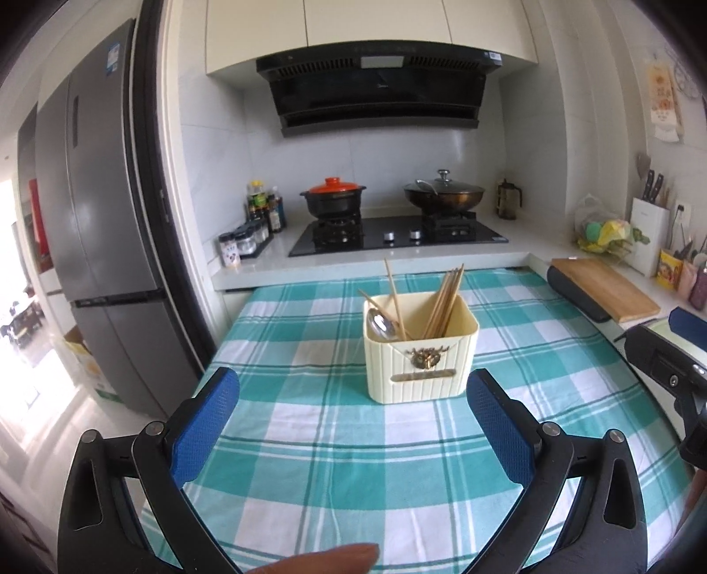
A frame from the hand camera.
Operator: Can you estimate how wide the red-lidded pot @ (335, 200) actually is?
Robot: The red-lidded pot @ (335, 200) is roughly 20.2cm across.
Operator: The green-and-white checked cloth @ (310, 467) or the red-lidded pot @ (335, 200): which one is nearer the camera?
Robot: Of the green-and-white checked cloth @ (310, 467) and the red-lidded pot @ (335, 200), nearest the camera position is the green-and-white checked cloth.
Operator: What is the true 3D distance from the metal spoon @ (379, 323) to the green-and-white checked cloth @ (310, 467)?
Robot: Going straight from the metal spoon @ (379, 323) to the green-and-white checked cloth @ (310, 467) covers 24.3cm.
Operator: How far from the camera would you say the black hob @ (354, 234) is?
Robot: From where the picture was taken, the black hob @ (354, 234) is about 97.2cm away.
